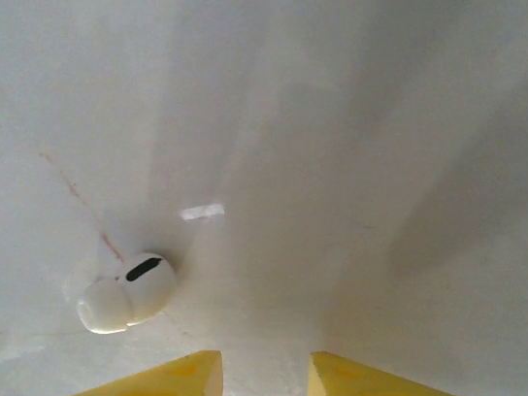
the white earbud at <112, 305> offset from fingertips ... 36mm left, then 18mm up, then 2mm forward
